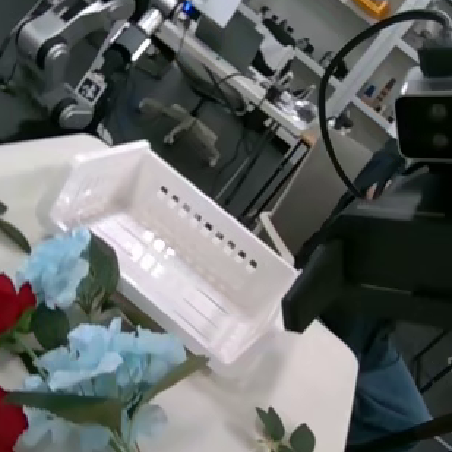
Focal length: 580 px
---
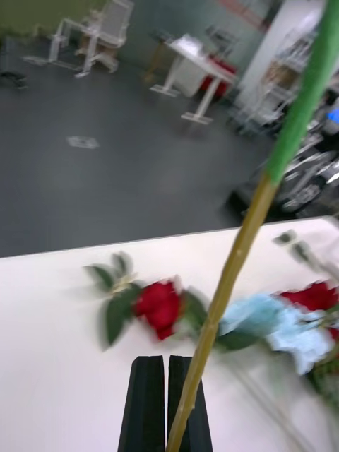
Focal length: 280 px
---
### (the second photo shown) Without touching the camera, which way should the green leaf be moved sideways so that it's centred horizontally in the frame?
left

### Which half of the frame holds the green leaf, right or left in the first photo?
right

